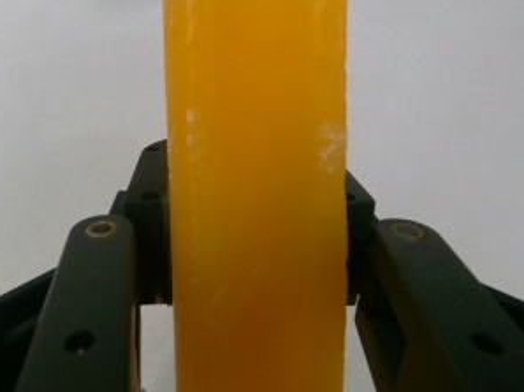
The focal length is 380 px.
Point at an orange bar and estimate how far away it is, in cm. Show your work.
Position in the image: (255, 20)
Edges: (171, 181), (343, 181)
Size in the image = 343 - 171 = 172 px
True size ≈ 3.3 cm
Depth = focal length · true size / size in the image = 380 · 3.3 / 172 = 7.3 cm
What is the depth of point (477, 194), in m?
0.19
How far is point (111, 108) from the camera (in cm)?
20.1
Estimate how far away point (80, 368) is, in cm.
4.8
